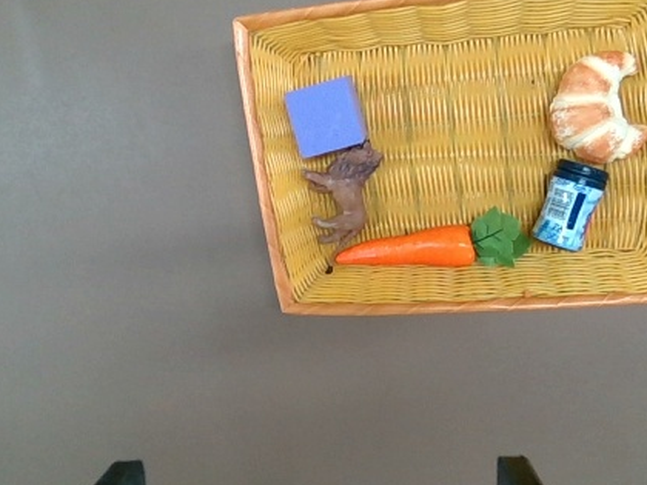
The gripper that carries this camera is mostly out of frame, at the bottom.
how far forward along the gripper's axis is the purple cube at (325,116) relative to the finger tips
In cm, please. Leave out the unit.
39.1
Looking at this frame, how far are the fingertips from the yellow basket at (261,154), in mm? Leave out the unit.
425
